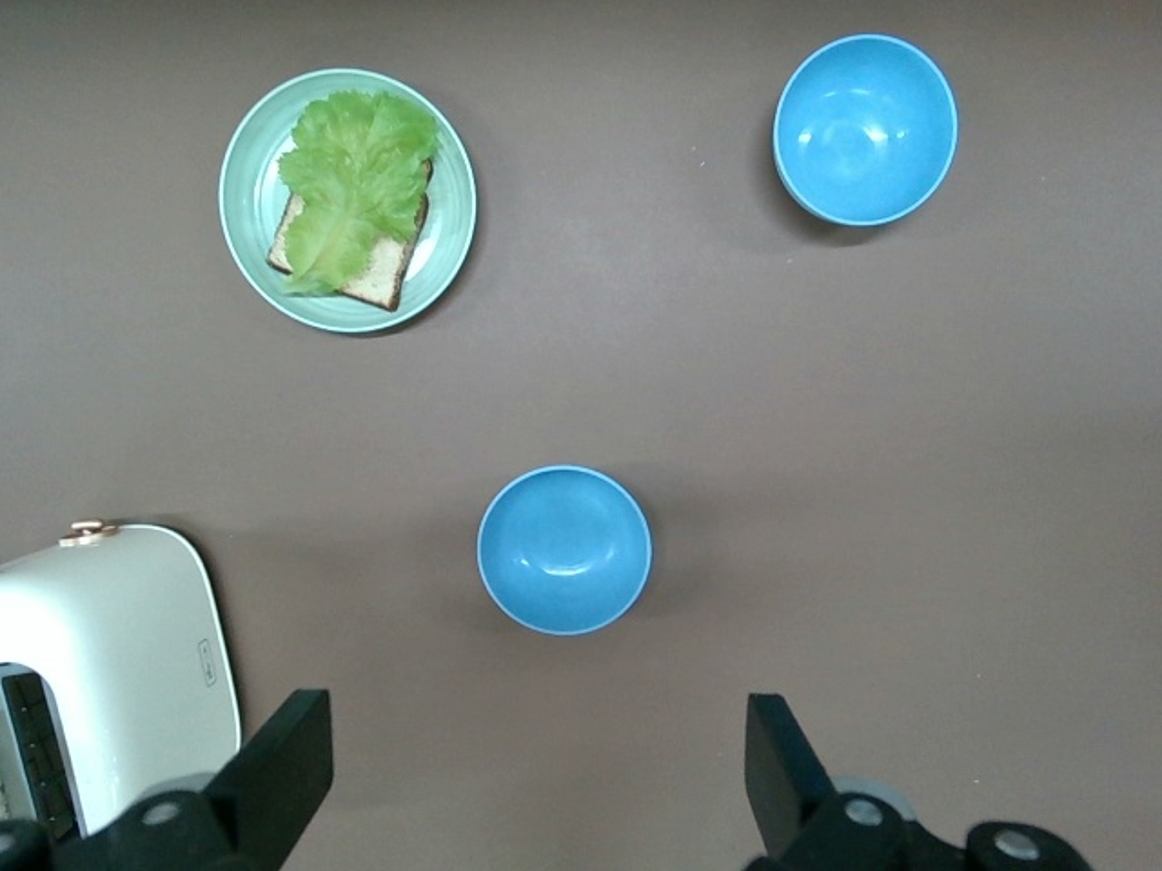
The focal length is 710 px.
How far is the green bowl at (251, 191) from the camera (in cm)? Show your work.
Real size ≈ 19.9 cm
Opposite edges: (254, 107), (440, 293)
Apparent size = √((440 − 254)² + (293 − 107)²) = 263 px
Distance from the camera = focal length × real size / apparent size = 710 × 19.9 / 263 = 53.7 cm
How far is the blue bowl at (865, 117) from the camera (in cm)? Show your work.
Real size ≈ 13.0 cm
Opposite edges: (774, 129), (955, 129)
Apparent size = 955 − 774 = 181 px
Distance from the camera = focal length × real size / apparent size = 710 × 13.0 / 181 = 51.0 cm
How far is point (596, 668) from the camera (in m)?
0.61
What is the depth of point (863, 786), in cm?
59.6
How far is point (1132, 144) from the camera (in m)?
0.55
